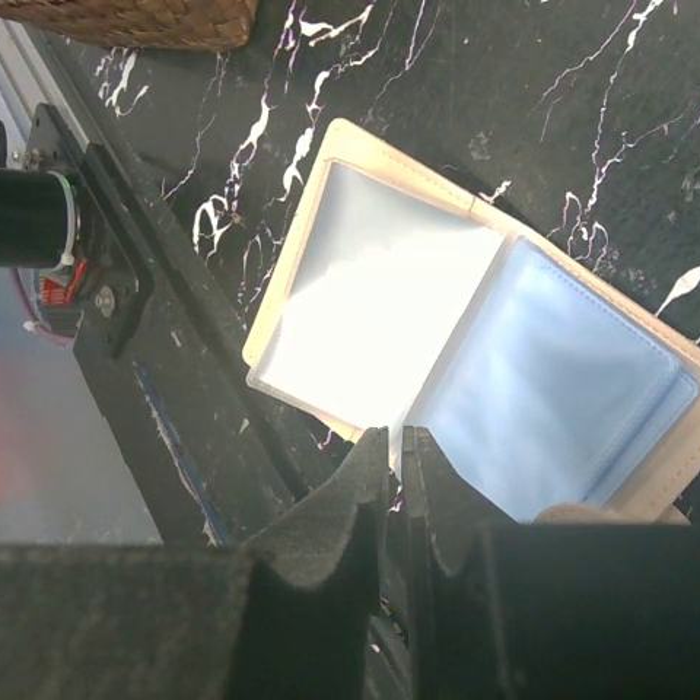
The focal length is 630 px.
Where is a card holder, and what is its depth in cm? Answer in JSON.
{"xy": [557, 393], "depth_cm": 18.6}
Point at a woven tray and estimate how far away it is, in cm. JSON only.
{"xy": [206, 32], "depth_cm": 28.0}
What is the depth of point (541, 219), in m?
0.20
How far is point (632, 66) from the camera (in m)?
0.17
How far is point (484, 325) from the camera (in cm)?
20.2
